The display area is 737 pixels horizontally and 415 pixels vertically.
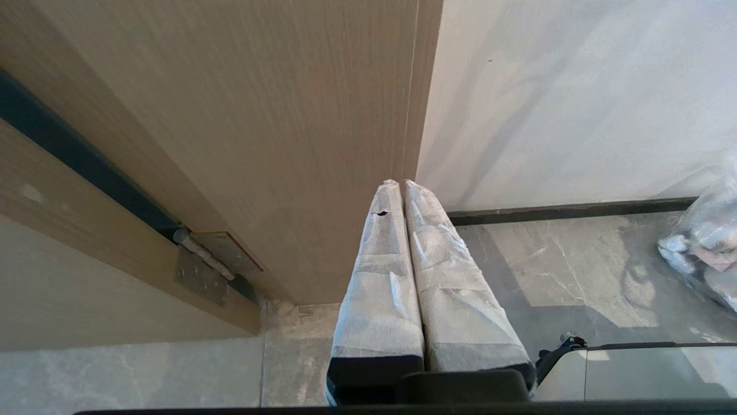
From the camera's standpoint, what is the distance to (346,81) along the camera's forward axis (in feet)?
0.766

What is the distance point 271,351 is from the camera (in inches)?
27.52

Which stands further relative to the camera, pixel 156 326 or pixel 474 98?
pixel 156 326

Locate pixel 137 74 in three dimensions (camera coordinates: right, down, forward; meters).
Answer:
(-0.140, -0.084, 0.227)

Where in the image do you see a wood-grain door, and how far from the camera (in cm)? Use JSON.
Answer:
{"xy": [288, 144], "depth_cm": 29.3}

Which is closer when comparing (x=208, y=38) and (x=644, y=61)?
(x=208, y=38)

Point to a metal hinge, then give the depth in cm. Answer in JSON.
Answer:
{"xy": [203, 268], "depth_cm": 49.9}

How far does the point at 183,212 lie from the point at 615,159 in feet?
2.165

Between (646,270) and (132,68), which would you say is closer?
(132,68)

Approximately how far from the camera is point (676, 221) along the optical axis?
0.796 metres

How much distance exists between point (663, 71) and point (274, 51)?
0.486 m

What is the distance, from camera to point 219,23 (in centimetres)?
19.5

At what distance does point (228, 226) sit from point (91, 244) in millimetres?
133

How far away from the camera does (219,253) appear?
1.618 ft

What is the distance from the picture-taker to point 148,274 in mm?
388

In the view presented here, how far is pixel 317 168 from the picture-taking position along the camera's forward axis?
0.320m

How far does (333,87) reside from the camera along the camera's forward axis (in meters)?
0.238

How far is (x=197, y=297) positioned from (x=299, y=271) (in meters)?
0.143

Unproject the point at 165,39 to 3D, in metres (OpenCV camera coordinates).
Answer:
(-0.111, -0.095, 0.204)
